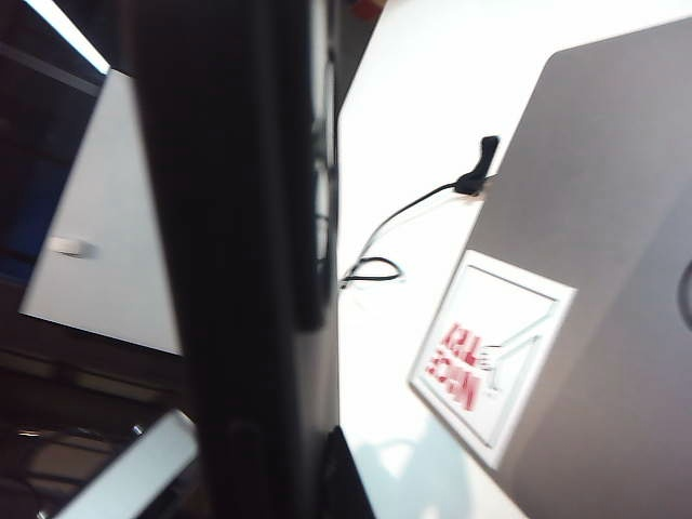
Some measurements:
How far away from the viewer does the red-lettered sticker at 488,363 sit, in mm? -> About 258 millimeters.
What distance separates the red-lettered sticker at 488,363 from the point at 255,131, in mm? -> About 234 millimeters.
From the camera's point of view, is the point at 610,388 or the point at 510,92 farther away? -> The point at 510,92.
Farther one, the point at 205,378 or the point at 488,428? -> The point at 488,428.
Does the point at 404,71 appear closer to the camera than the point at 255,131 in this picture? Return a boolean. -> False
